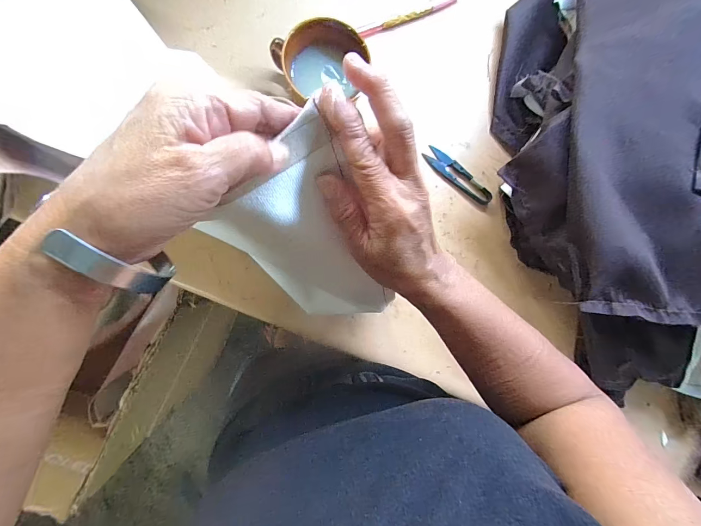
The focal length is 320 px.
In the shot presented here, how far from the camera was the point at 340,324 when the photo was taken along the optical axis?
0.366m

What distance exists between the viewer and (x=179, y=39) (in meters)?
0.348

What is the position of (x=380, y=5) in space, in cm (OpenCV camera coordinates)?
(3.5, -30.7, 38.3)

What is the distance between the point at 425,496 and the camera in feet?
0.588

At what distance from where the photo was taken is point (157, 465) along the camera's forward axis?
104.0 cm

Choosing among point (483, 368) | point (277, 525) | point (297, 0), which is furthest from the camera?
point (297, 0)

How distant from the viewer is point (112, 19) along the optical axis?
294 mm

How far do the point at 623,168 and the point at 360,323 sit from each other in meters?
0.296

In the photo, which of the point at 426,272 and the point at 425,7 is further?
the point at 425,7

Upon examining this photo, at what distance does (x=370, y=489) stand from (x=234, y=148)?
0.190 m

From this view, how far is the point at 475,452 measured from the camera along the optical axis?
0.200m

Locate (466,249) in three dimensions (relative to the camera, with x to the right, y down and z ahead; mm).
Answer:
(142, -17, 394)

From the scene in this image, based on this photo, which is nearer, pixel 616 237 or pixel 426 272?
pixel 426 272

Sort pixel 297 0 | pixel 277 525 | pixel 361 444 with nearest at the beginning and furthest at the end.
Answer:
pixel 277 525
pixel 361 444
pixel 297 0

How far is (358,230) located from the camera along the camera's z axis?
192mm

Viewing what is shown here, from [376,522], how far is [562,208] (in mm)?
305

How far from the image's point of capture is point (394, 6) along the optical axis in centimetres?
38.4

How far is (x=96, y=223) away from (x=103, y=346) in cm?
77.7

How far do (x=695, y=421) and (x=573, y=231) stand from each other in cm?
33.7

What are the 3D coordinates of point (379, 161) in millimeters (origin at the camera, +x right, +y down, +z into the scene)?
(15, -55, 174)

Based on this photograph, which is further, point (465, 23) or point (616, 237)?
point (465, 23)

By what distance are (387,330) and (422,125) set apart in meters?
0.255

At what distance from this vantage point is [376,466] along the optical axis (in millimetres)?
191
